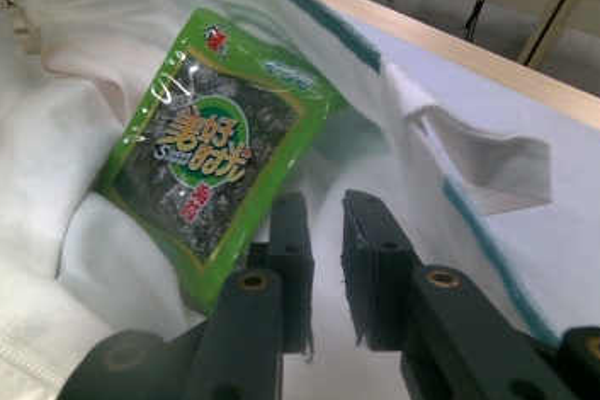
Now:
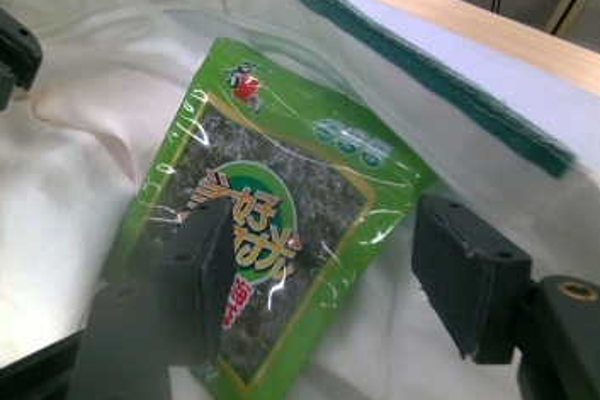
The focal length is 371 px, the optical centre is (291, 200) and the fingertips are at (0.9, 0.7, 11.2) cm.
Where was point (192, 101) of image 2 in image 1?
[174, 57]
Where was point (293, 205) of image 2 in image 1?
[246, 125]
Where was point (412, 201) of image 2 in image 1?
[330, 114]
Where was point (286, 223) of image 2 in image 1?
[241, 139]
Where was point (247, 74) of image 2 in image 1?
[218, 30]
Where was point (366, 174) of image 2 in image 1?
[298, 95]
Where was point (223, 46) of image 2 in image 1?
[202, 14]
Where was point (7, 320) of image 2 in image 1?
[15, 211]
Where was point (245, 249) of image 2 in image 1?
[209, 161]
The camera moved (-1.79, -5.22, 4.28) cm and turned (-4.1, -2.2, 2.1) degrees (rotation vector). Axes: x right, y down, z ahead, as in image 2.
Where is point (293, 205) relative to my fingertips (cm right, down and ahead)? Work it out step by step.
In image 1: (246, 125)
Lens distortion: small
Without the rotation = (246, 125) rotated by (4.1, 2.2, -2.1) degrees = (257, 99)
Disparity in y = 99 − 205 = -106 px
Pixels from centre = 99 − 200 = -101 px
Depth = (focal length × move down − pixels from centre × move ahead) ÷ disparity = (371 × (-5.22) − (-101) × 4.28) ÷ (-106) = (-1936.62 − (-432.28)) ÷ (-106) = -1504.34 ÷ (-106) = 14.2 cm
Right of the camera = (x − centre x) × depth ÷ focal length = (293 − 291) × 14.2 ÷ 371 = 0.1 cm
Down from the camera = (y − centre y) × depth ÷ focal length = (205 − 200) × 14.2 ÷ 371 = 0.2 cm
Offset = (right, down, depth) − fingertips = (0.1, 0.2, 14.2) − (0.9, 0.7, 11.2) = (-0.8, -0.5, 3.0) cm
Between the fingers? no
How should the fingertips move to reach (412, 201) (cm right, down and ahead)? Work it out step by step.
In image 1: (330, 114)
Lens distortion: small
Without the rotation = (330, 114) rotated by (4.1, 2.2, -2.1) degrees = (342, 83)
Disparity in y = 83 − 201 = -118 px
Pixels from centre = 83 − 200 = -117 px
Depth = (focal length × move down − pixels from centre × move ahead) ÷ disparity = (371 × (-5.22) − (-117) × 4.28) ÷ (-118) = (-1936.62 − (-500.76)) ÷ (-118) = -1435.86 ÷ (-118) = 12.2 cm
Right of the camera = (x − centre x) × depth ÷ focal length = (412 − 291) × 12.2 ÷ 371 = 4.0 cm
Down from the camera = (y − centre y) × depth ÷ focal length = (201 − 200) × 12.2 ÷ 371 = 0.0 cm
Offset = (right, down, depth) − fingertips = (4.0, 0.0, 12.2) − (0.9, 0.7, 11.2) = (3.1, -0.7, 1.0) cm
Between the fingers? maybe
